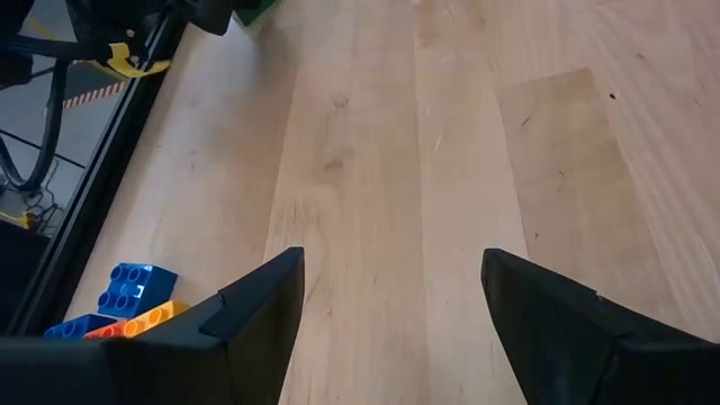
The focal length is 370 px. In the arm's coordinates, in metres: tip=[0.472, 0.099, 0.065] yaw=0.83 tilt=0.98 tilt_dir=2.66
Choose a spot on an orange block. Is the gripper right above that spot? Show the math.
Orange block: pixel (116, 326)
Where the gripper would land: (439, 325)
Error right in the image ≈ -0.174 m
Error up in the image ≈ 0.009 m
Image right, in the arm's axes = (cos(yaw), sin(yaw)) = (cos(0.83), sin(0.83)) = (0.675, 0.738)
Image up, in the arm's axes = (-sin(yaw), cos(yaw)) = (-0.738, 0.675)
Move = error right * image right + error up * image up = -0.174 * (0.675, 0.738) + 0.009 * (-0.738, 0.675) = (-0.124, -0.122) m
New position = tip + move = (0.472, 0.099) + (-0.124, -0.122) = (0.348, -0.023) m
Length of the move = sqrt((-0.124)^2 + (-0.122)^2) = 0.174 m
Lined up (within 0.02 m)? 0.174 >= 0.02, so no
